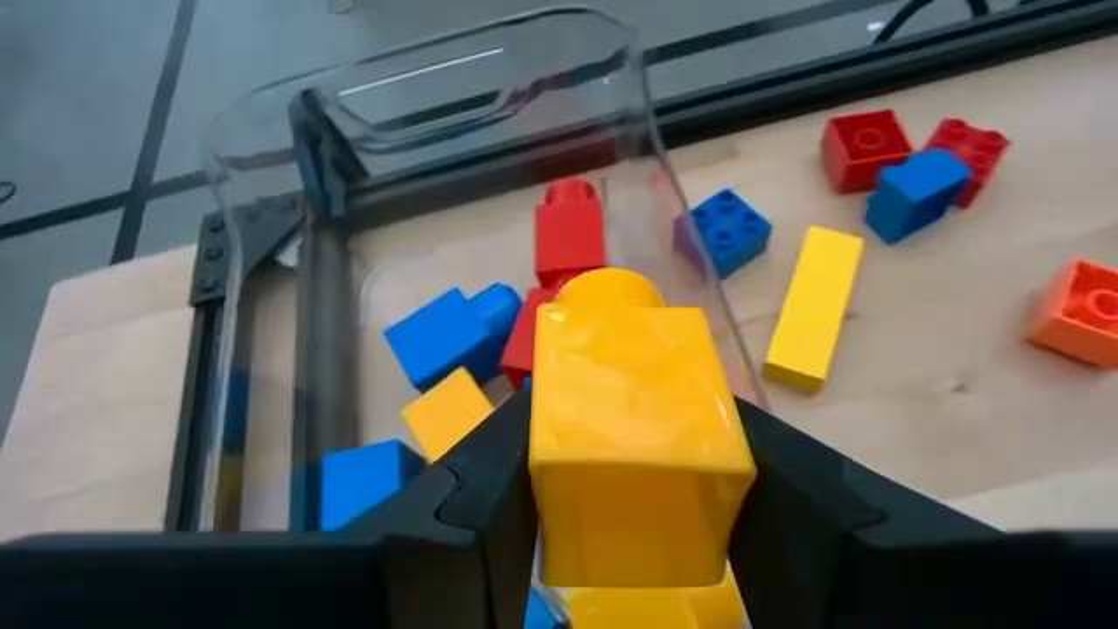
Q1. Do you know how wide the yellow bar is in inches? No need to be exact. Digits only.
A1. 1

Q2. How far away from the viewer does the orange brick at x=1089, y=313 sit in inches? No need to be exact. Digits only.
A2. 9

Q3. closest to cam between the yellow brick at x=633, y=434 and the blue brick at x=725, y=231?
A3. yellow brick

